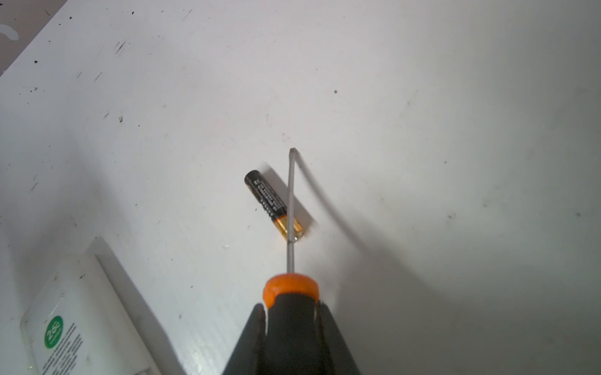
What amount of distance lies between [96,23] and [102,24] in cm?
1.6

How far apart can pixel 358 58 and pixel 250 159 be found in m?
0.085

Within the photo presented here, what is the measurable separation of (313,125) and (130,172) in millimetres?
142

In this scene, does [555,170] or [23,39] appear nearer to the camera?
[555,170]

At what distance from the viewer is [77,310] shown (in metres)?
0.128

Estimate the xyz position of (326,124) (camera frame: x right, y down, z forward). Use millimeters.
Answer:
(15, -33, 134)

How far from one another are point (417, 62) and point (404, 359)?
0.428ft

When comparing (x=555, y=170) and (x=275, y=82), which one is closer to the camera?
(x=555, y=170)

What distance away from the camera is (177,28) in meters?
0.217

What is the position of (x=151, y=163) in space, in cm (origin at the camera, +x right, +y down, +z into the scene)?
(-10.9, -1.7, 17.0)

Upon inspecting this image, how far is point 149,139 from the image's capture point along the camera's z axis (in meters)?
0.179

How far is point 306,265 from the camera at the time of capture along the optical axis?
11.6cm

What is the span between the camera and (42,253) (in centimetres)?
17.9

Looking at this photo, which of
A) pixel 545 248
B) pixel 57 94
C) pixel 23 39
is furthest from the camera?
pixel 23 39

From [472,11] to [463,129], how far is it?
0.220ft

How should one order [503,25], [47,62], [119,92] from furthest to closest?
[47,62], [119,92], [503,25]

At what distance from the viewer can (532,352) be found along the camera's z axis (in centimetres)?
8.5

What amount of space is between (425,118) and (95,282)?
20.2 cm

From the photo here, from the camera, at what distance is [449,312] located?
0.310 ft

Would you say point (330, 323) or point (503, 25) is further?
point (503, 25)

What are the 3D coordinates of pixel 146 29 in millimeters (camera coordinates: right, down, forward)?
(-159, -153, 236)

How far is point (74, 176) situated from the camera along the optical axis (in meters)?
0.196

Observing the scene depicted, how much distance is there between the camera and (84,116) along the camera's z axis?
22.2 centimetres
